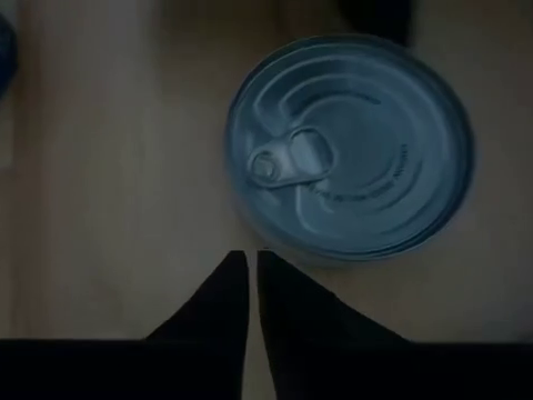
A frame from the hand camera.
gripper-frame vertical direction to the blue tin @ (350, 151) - up
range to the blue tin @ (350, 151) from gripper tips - 6 cm
